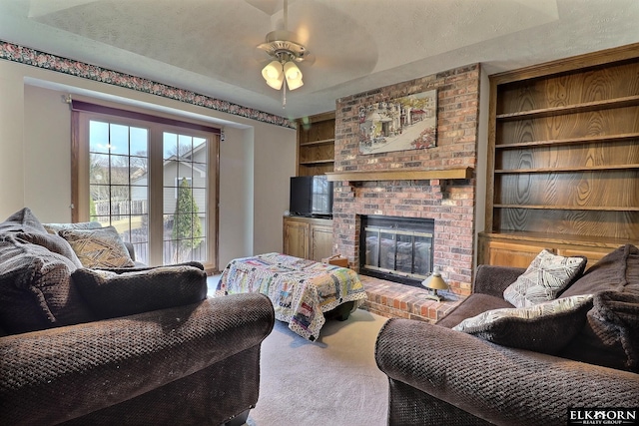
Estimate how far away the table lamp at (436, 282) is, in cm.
302.9
